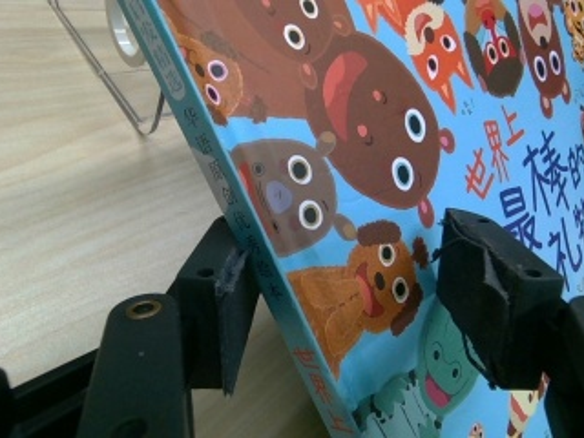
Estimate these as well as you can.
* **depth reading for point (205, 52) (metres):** 0.076
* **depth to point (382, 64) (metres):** 0.098
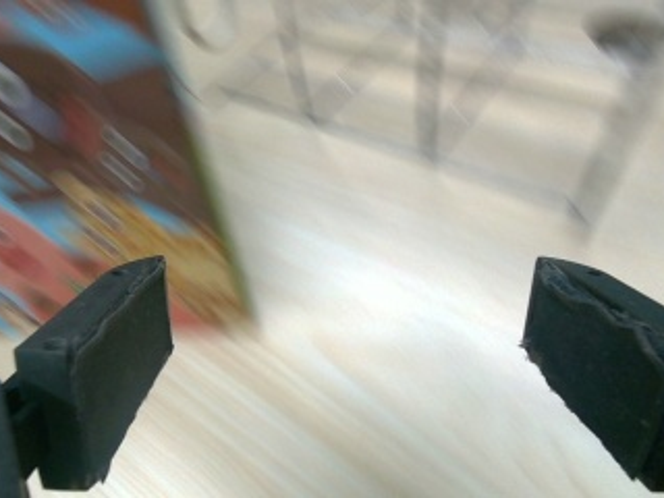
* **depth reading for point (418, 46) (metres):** 0.316
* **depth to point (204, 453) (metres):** 0.170
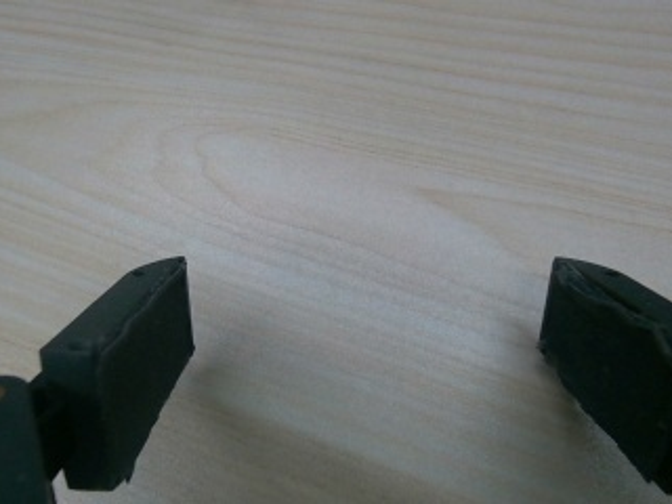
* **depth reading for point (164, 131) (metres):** 0.146
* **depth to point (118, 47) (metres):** 0.169
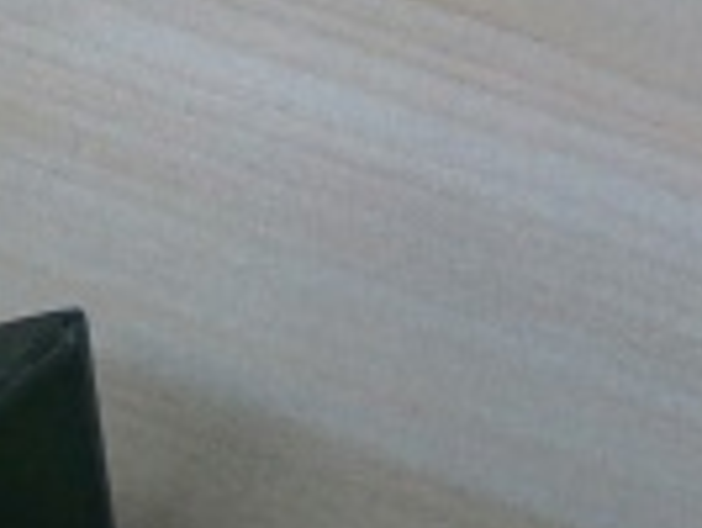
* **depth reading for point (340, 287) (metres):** 0.113
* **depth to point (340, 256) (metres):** 0.114
